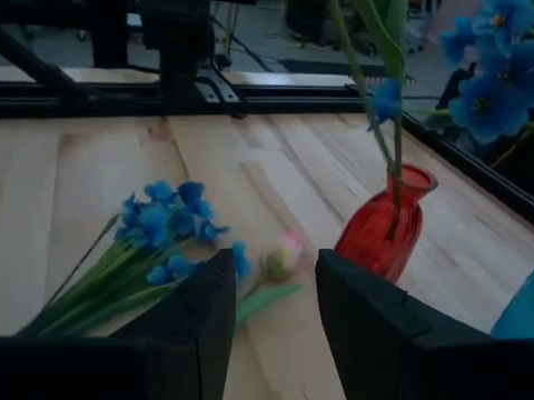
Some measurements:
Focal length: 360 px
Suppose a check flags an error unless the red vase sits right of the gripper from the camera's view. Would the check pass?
yes
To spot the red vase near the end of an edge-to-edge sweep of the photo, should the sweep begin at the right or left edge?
left
